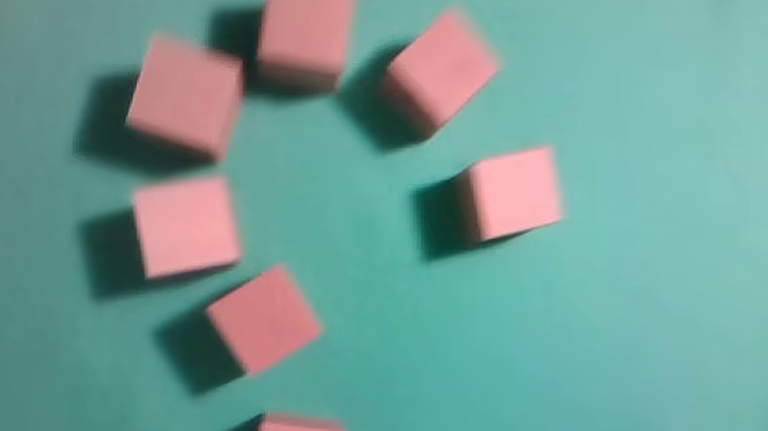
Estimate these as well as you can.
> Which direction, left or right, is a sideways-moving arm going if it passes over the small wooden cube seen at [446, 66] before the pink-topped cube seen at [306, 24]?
left
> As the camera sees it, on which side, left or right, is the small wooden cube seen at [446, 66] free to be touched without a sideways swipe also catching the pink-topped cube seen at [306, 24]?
right
